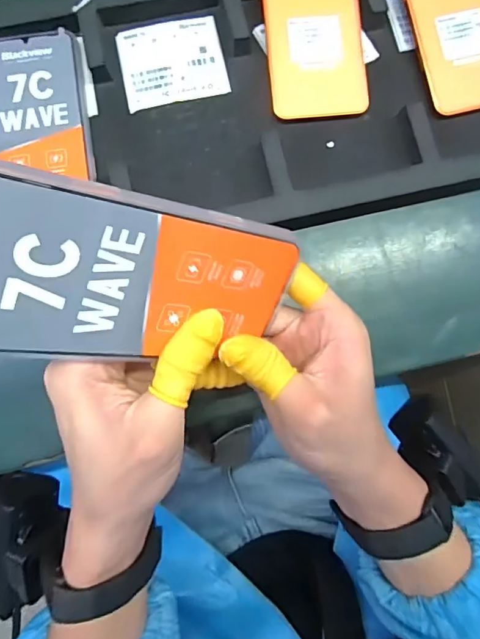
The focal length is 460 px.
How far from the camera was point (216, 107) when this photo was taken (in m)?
0.35

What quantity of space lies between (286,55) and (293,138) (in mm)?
66

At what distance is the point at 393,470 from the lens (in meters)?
0.27

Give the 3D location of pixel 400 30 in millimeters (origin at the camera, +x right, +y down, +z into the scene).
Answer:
(136, -244, 356)

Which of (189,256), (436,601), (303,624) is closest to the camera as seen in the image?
(189,256)

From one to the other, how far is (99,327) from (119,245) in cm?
4.0

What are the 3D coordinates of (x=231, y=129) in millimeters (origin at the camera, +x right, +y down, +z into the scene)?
(-7, -153, 350)

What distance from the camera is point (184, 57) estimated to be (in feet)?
1.16

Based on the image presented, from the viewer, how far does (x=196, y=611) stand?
0.44m

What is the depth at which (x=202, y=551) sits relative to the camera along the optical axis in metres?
0.46

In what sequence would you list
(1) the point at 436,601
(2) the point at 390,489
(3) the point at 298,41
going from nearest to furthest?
1. (2) the point at 390,489
2. (1) the point at 436,601
3. (3) the point at 298,41

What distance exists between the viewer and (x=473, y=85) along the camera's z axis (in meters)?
0.34

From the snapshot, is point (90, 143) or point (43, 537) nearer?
point (43, 537)

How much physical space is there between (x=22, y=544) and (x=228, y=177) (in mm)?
263

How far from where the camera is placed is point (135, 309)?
0.21 m

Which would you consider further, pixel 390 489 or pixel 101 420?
pixel 390 489

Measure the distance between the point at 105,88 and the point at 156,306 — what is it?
0.24m

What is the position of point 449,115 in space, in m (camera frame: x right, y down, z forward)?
(0.167, -0.163, 0.347)

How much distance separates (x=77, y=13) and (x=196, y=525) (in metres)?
0.47

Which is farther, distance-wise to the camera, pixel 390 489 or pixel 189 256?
pixel 390 489

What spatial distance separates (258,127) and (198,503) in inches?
14.59

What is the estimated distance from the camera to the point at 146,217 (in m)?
0.19

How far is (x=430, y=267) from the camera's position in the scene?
362mm
